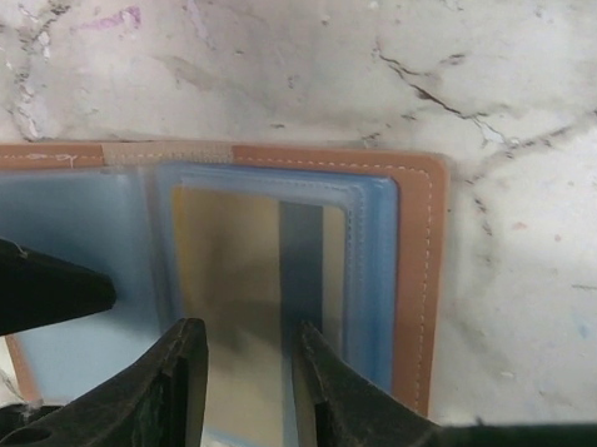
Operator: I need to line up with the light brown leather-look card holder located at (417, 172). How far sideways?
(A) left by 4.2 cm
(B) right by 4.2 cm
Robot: B
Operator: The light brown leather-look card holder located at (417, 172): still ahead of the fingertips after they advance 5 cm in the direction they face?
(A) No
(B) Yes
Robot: A
